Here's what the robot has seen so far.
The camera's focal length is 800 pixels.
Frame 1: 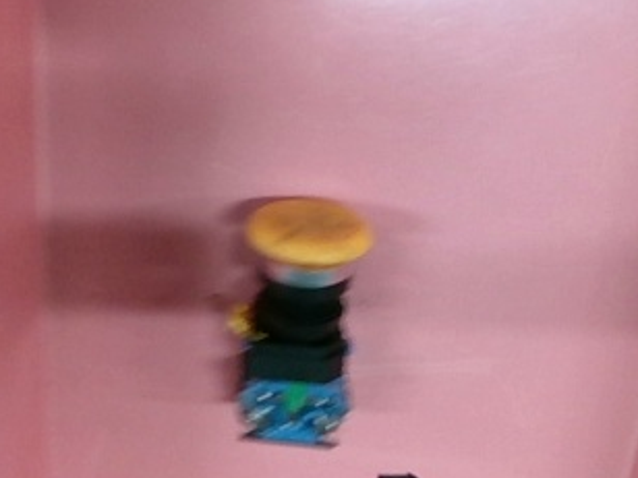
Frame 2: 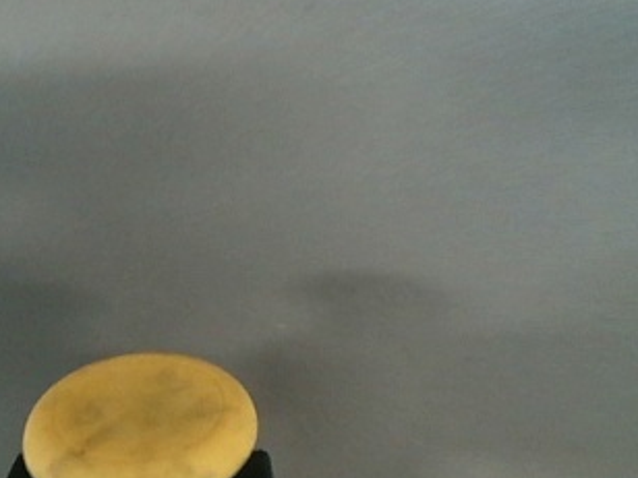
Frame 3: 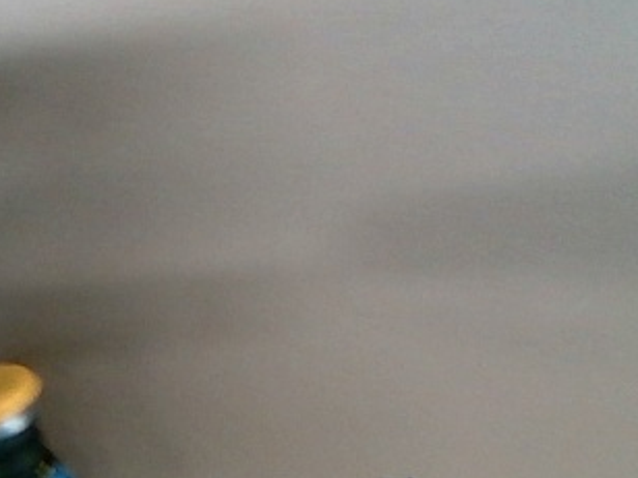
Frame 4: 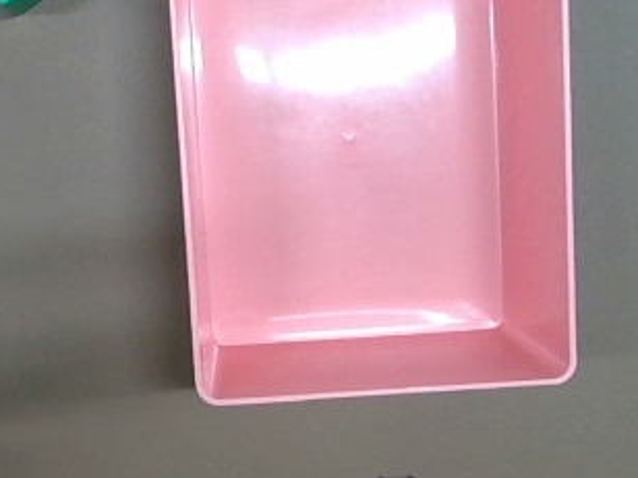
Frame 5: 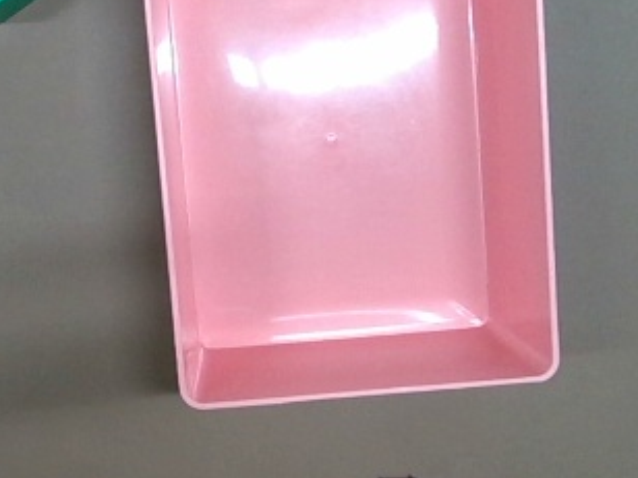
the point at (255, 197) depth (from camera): 23.3in
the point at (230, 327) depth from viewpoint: 23.8in
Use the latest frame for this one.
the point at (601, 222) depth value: 24.6in
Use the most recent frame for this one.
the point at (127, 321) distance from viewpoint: 23.3in
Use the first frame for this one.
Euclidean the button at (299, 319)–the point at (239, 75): 3.2in
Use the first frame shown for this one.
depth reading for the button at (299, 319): 10.3in
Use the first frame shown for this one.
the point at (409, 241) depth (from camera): 11.0in
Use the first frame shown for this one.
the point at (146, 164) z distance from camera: 10.4in
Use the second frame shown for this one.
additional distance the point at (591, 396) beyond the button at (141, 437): 3.2in
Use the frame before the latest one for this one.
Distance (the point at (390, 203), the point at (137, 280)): 7.7in
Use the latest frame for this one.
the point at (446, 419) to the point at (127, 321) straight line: 10.0in
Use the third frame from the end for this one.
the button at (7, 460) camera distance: 12.1in
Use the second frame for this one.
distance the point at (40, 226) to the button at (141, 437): 3.7in
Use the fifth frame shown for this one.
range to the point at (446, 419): 25.0in
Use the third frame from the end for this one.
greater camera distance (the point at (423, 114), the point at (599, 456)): The point at (599, 456)
